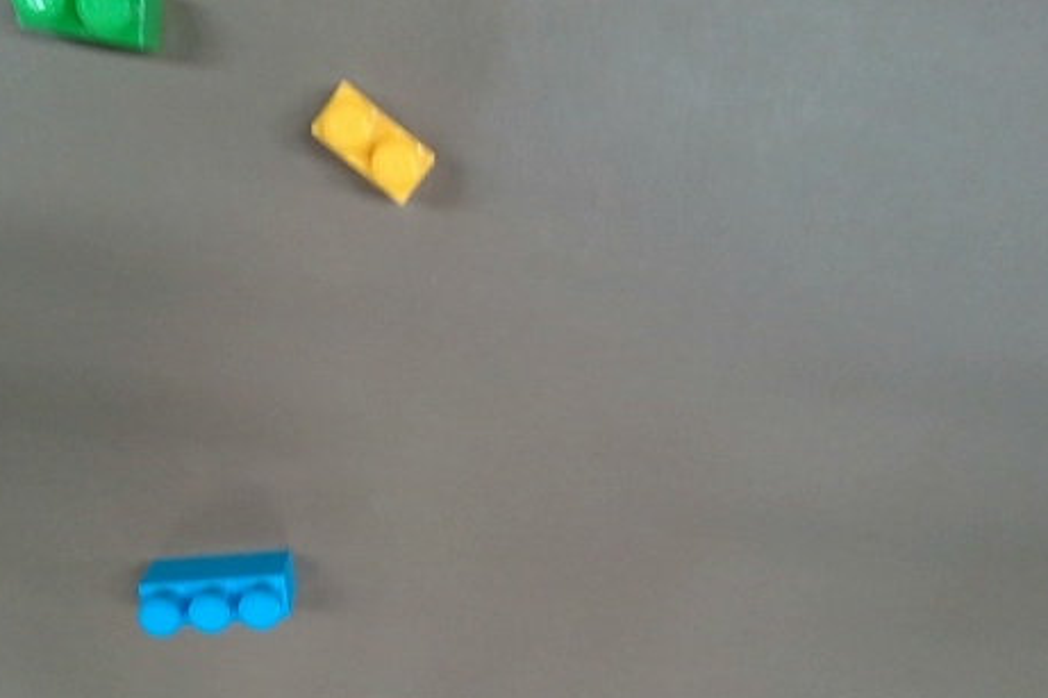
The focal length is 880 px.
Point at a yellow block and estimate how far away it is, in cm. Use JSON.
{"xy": [353, 128], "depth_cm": 45.4}
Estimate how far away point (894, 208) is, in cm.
53.2
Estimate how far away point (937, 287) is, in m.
0.551
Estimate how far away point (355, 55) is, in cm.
49.1
